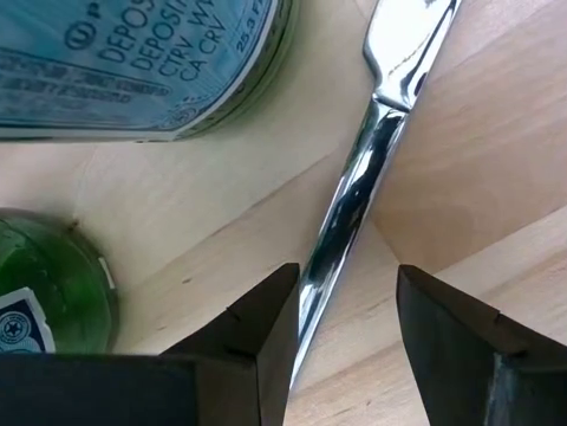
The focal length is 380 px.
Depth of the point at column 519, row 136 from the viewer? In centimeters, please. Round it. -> Around 10 centimeters.
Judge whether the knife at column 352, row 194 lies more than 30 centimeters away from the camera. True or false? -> false
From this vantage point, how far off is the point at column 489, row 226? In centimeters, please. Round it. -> Its depth is about 11 centimeters.
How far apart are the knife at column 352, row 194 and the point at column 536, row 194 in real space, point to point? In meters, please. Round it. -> Best guess: 0.05 meters.
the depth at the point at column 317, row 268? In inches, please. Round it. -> Roughly 5 inches from the viewpoint.
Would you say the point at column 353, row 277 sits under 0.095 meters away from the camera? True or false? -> false
